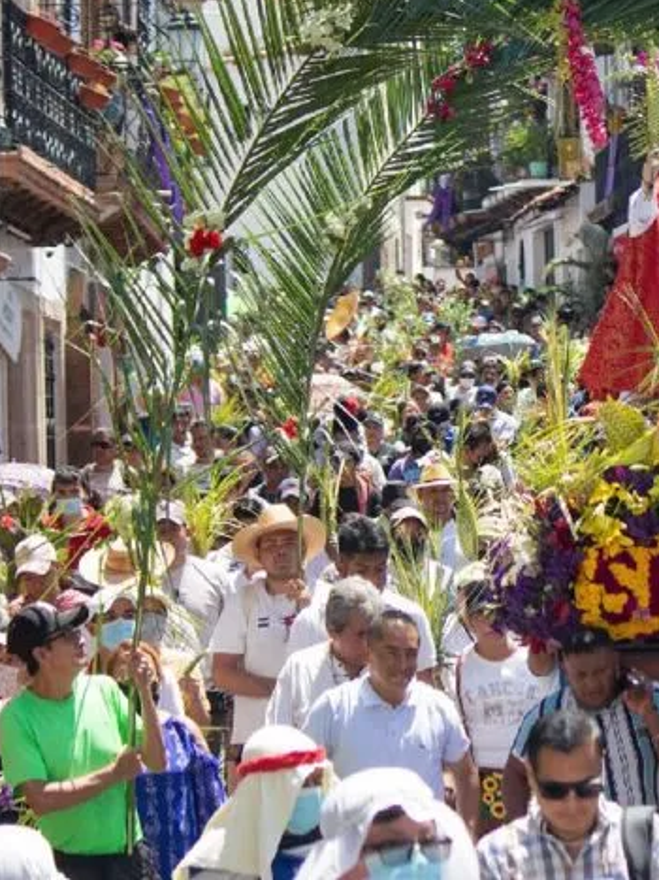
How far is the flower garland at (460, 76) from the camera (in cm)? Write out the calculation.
Opposite edges: (486, 39), (430, 117)
Physical span ≈ 35.0 cm
Span in pixels = √((486 - 430)² + (117 - 39)²) = 96 px
Focal length ≈ 3130 px
Distance from the camera = focal length × physical span / span in pixels = 3130 × 35.0 / 96 = 1141.1 cm
